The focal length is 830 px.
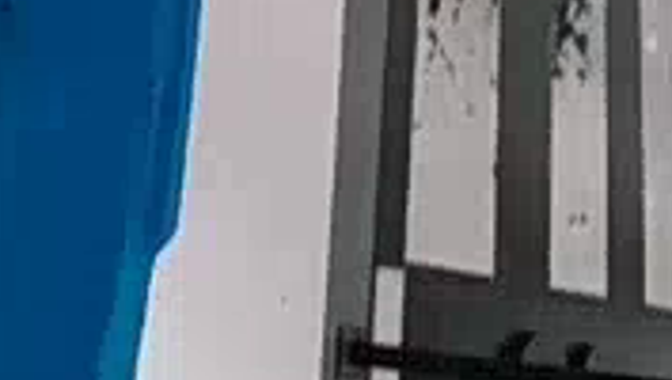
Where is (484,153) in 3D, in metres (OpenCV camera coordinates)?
(0.362, -0.097, 2.157)

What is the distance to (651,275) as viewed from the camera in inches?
118.71

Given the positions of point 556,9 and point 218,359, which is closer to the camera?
point 218,359

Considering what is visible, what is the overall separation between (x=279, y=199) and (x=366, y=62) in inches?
54.13

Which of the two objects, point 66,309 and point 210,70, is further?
point 210,70

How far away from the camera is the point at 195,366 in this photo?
0.38 m

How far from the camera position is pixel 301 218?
441 mm

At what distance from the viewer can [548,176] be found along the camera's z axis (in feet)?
8.01

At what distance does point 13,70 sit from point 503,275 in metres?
2.00

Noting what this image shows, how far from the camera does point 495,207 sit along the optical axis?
2.19 meters

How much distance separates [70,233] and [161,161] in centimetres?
3.9

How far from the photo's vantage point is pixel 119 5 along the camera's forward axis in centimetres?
27.6

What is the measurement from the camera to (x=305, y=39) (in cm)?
45.2

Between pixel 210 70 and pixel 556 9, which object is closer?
pixel 210 70

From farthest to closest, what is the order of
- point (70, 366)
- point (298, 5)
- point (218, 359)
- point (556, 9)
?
point (556, 9) > point (298, 5) > point (218, 359) > point (70, 366)

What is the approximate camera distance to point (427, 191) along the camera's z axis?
1.94m

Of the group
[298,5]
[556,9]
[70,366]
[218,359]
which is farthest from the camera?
[556,9]

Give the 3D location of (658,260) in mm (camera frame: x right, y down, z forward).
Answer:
(1096, 230, 3088)

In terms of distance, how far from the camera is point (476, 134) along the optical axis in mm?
2127

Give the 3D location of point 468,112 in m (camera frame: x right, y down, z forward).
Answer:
(0.318, -0.197, 2.099)

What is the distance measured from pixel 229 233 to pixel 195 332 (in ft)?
0.16

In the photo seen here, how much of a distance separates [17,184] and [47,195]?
16 mm

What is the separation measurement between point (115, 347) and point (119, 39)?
4.03 inches
